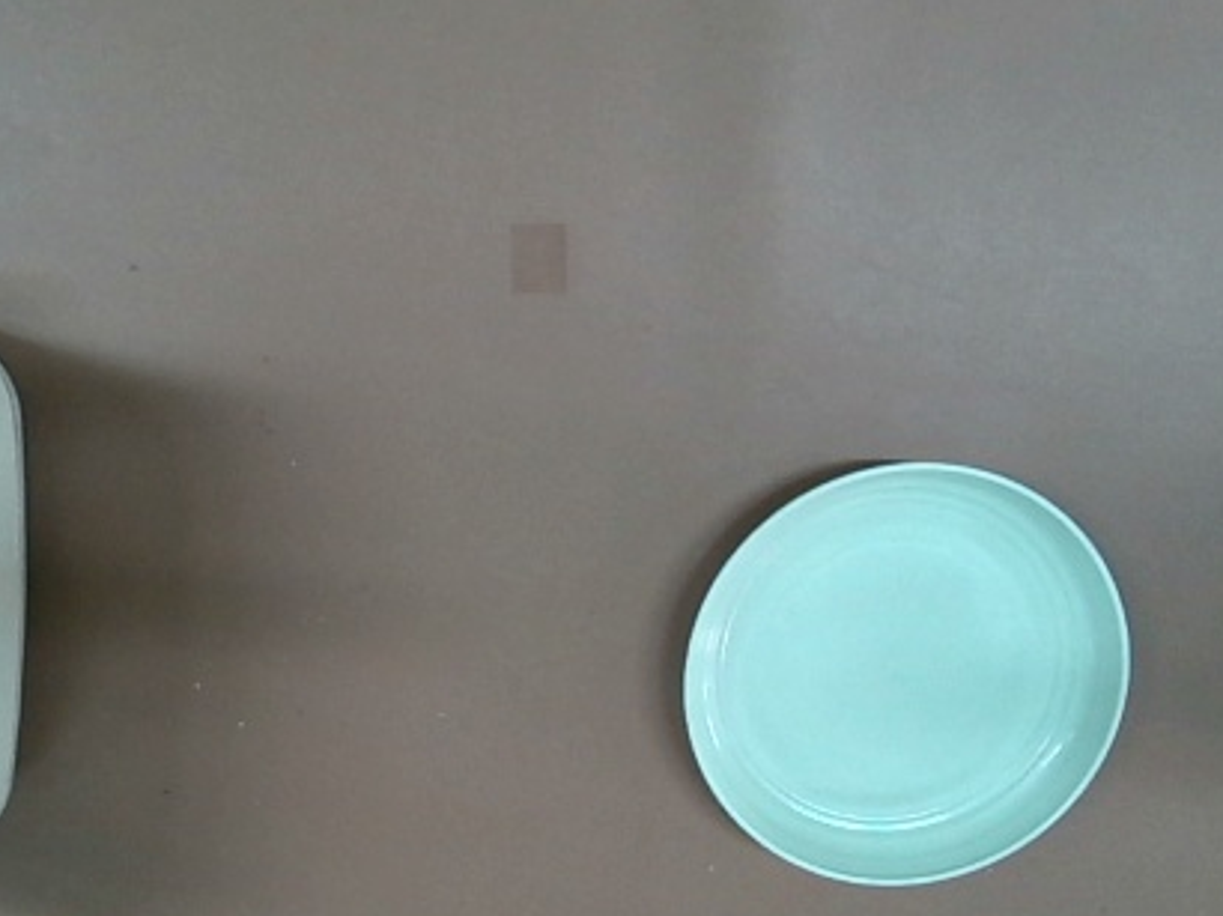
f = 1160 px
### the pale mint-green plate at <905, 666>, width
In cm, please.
19.9

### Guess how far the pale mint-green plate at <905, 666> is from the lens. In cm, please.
53.1

